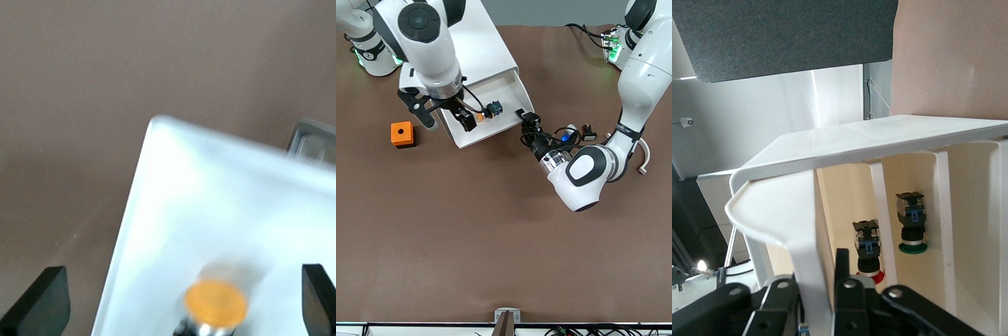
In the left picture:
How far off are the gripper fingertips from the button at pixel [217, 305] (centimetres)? Something like 10.3 centimeters.
